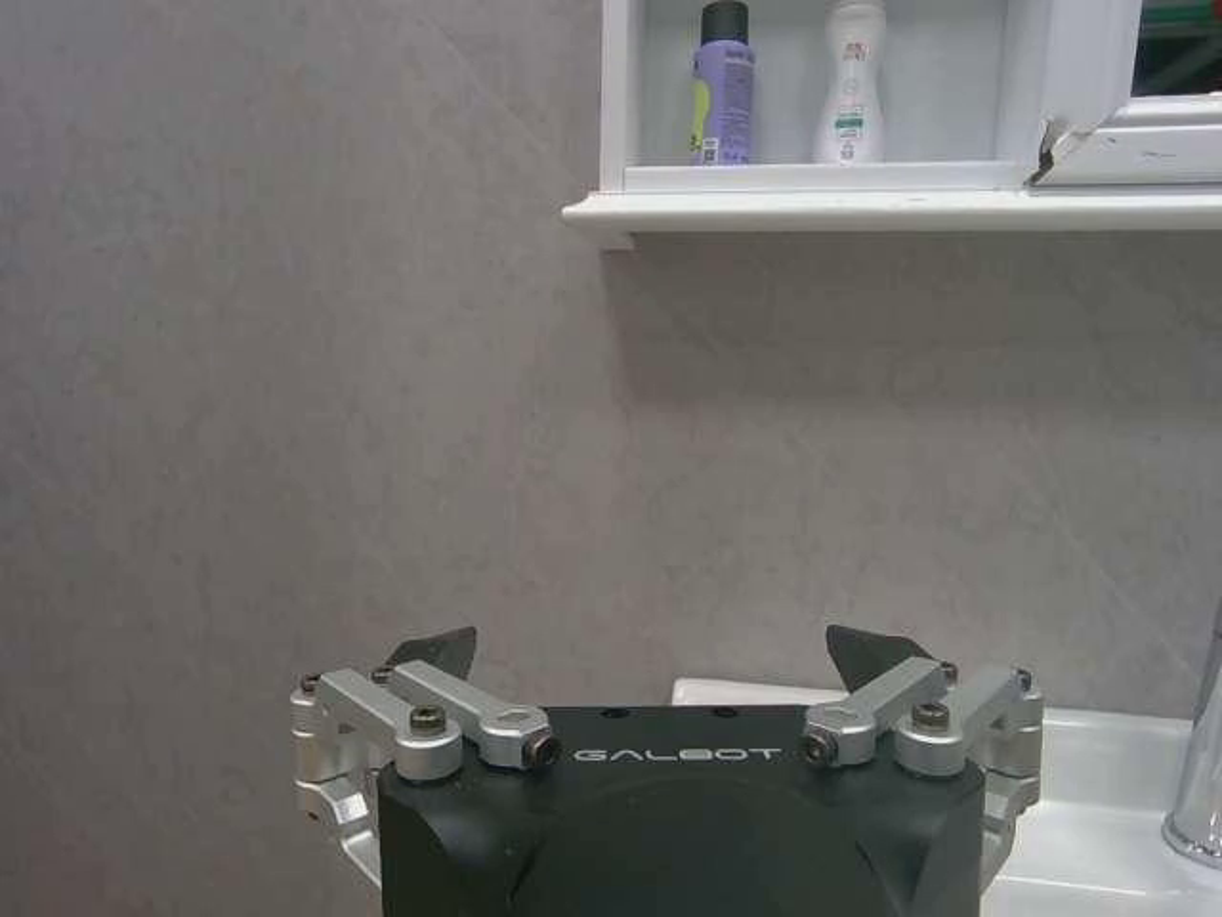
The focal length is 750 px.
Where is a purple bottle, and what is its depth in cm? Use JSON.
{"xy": [722, 58], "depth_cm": 52.8}
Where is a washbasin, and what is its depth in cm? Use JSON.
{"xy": [1093, 858], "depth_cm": 54.1}
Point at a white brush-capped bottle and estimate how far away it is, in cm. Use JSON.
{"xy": [850, 134], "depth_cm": 53.3}
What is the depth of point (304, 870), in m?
0.779
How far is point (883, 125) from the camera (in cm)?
57.0
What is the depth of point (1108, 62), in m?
0.445
